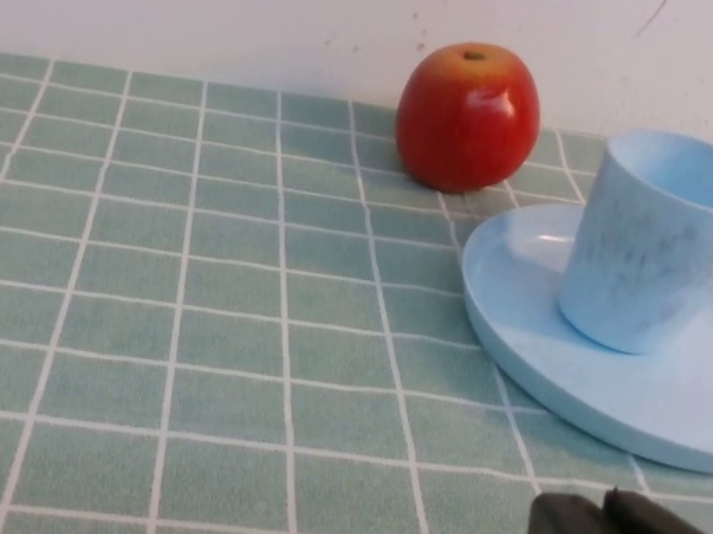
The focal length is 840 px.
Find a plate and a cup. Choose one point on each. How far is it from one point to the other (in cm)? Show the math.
Plate: pixel (649, 405), depth ≈ 37.5 cm
Cup: pixel (640, 273), depth ≈ 37.2 cm
Offset across the image ≈ 5.8 cm
Depth offset = 37.5 - 37.2 = 0.3 cm
Straight-line distance = √(offset across the image² + depth offset²) = √(5.8² + 0.3²) = 5.8 cm
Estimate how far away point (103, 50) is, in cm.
55.6
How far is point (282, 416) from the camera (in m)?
0.332
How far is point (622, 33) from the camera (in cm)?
56.5
